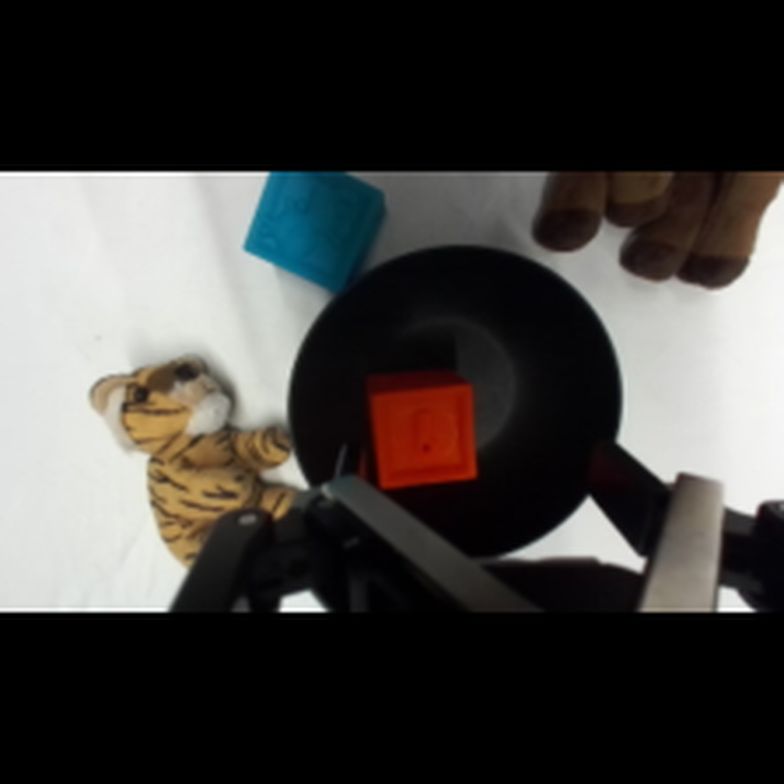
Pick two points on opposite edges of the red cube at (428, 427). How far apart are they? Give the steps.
Actual size ≈ 4.8 cm
Opposite edges: (373, 433), (474, 423)
Size in pixels = √((474 − 373)² + (433 − 423)²) = 101 px
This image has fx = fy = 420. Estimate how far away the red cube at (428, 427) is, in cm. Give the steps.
Depth = focal length × actual size ÷ size in pixels = 420 × 4.8 ÷ 101 = 20.0 cm
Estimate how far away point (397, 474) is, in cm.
20.3
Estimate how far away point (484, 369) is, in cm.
27.6
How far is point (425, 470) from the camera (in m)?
0.20
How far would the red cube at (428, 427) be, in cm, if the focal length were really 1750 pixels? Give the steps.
Depth = focal length × actual size ÷ size in pixels = 1750 × 4.8 ÷ 101 = 83.2 cm
